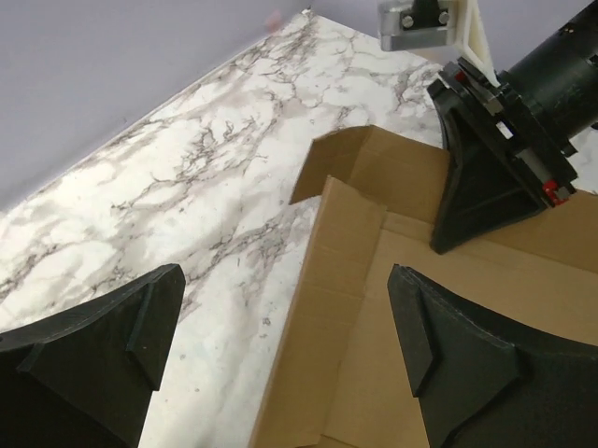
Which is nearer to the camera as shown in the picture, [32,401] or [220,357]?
[32,401]

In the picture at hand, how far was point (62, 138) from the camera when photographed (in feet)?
1.317

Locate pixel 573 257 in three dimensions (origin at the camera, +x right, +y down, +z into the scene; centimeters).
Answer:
(22.4, 2.4, 29.9)

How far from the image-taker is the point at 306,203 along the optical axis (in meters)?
0.395

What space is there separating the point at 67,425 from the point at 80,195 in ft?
1.224

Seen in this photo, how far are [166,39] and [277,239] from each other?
29.0cm

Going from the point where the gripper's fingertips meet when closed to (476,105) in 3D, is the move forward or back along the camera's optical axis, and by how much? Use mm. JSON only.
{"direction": "forward", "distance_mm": 58}

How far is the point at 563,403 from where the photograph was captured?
0.182 feet

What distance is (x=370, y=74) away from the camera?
525 mm

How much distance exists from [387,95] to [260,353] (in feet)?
1.236

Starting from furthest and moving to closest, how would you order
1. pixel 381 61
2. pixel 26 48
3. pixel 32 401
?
pixel 381 61 > pixel 26 48 > pixel 32 401

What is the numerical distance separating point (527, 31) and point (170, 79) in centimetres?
47.3

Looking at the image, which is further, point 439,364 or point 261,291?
point 261,291

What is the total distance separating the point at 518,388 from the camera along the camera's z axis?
0.065 metres

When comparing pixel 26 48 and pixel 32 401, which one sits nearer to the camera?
pixel 32 401

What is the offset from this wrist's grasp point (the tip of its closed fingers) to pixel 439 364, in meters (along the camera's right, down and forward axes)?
(0.045, 0.019, -0.047)

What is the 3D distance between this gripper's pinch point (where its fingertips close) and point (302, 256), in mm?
211

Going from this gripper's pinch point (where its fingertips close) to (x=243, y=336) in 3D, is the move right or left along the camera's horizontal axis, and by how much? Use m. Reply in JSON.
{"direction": "left", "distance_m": 0.044}

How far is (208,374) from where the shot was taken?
0.975 ft

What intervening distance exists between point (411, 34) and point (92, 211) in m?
0.344

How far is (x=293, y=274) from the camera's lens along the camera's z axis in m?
0.348

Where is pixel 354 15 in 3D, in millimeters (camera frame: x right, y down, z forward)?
(86, -351, 598)

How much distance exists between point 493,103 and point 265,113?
32.6cm

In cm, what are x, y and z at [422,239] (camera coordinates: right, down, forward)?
(10.2, 0.9, 31.0)

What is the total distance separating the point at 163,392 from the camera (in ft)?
0.947

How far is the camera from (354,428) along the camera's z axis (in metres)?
0.262

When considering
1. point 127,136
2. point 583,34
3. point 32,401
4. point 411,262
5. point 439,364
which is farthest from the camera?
point 127,136
